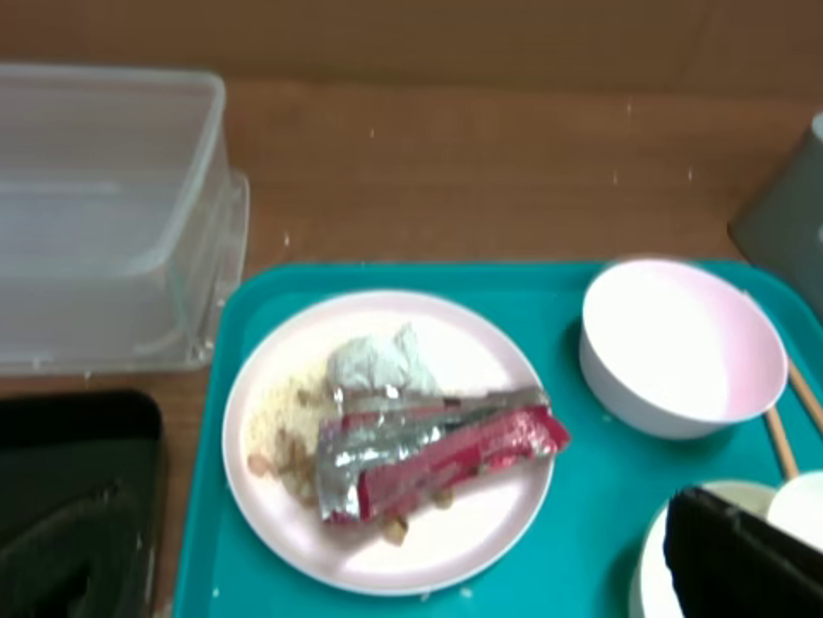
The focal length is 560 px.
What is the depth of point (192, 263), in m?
0.333
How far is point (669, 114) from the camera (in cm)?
56.5
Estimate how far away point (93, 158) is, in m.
0.431
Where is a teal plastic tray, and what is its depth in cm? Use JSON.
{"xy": [563, 574], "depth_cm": 28.6}
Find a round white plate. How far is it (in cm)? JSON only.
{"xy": [460, 538], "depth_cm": 28.9}
